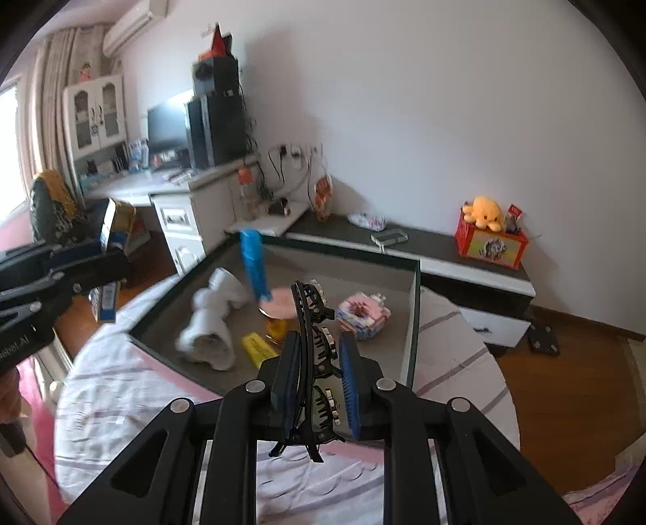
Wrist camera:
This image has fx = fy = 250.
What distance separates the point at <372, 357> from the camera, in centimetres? 24.8
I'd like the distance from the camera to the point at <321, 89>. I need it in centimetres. 93.5
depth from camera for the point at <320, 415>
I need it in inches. 3.6
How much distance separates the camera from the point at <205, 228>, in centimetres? 101.3
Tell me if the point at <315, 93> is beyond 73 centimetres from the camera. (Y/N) Y
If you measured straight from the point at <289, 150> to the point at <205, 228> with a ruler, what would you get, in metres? 0.585
